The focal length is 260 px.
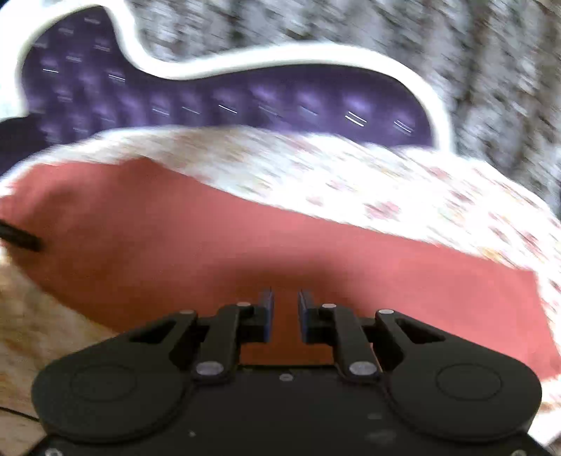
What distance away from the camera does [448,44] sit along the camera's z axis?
14.74 inches

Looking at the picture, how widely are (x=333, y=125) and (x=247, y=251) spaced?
38.7cm

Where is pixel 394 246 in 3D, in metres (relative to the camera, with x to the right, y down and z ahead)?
(0.102, 0.014, 0.235)

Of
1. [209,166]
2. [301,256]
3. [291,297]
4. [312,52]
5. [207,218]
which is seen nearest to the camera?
[291,297]

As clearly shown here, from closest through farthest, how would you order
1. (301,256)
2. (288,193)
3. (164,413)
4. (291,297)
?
(164,413) < (291,297) < (301,256) < (288,193)

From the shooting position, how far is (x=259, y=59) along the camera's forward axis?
496 millimetres

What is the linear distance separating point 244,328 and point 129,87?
0.768 meters

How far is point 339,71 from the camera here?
457 mm

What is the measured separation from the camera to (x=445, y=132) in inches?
18.81

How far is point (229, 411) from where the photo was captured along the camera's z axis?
42 millimetres

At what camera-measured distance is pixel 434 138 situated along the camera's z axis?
479 mm

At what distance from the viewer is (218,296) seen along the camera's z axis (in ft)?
0.637

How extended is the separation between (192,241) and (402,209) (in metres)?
0.237

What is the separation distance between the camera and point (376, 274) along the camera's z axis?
20.8 cm

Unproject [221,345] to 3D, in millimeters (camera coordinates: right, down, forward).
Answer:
(-18, 31, 65)

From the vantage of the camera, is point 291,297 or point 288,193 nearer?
point 291,297

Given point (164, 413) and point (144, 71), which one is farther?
point (144, 71)

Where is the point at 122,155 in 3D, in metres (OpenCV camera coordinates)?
(-0.331, -0.151, 0.432)

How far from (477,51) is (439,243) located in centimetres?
51.2

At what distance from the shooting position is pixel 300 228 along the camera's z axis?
253 millimetres

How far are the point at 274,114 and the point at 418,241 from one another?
0.416 m

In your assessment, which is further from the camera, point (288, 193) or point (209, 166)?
point (209, 166)

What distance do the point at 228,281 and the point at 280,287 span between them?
4.3 cm
